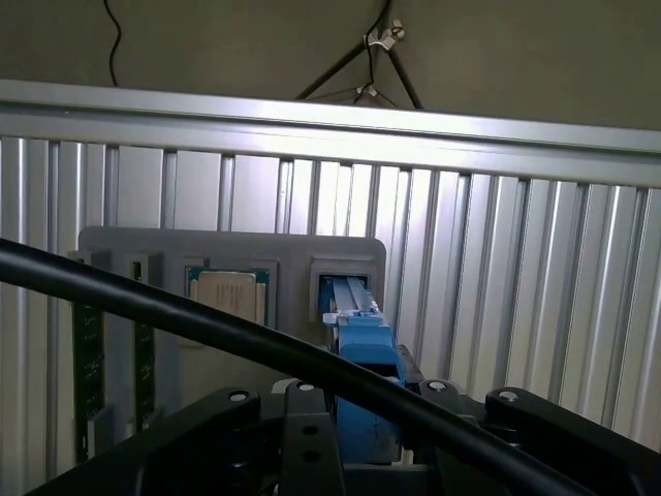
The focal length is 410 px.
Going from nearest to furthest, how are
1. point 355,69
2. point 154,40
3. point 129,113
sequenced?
point 129,113 → point 355,69 → point 154,40

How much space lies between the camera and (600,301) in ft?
0.917

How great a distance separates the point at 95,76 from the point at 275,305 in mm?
1124

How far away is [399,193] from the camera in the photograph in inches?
10.79

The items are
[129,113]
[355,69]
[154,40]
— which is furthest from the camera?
[154,40]

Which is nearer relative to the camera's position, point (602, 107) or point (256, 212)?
point (256, 212)

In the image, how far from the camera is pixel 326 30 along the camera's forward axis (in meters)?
1.065

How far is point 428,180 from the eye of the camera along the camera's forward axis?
27.3 centimetres

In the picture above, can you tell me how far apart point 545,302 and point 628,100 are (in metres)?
1.131

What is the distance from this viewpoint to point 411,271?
0.277m

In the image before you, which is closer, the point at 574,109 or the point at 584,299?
the point at 584,299

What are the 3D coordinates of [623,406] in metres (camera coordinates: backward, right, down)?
(-0.286, 0.209, 0.110)

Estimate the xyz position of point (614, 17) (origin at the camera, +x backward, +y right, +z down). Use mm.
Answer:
(-1077, 759, -630)

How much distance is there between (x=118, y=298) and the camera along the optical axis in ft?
0.236

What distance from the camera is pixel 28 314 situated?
0.283 m

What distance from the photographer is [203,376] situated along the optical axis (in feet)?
0.875

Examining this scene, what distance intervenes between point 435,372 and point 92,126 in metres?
0.288

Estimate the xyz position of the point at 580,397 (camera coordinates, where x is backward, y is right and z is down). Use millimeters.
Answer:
(-285, 178, 103)

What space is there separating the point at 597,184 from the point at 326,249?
0.622 ft

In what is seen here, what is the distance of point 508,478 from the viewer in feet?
0.247

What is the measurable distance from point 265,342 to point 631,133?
0.993 feet

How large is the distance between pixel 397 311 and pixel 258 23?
41.05 inches
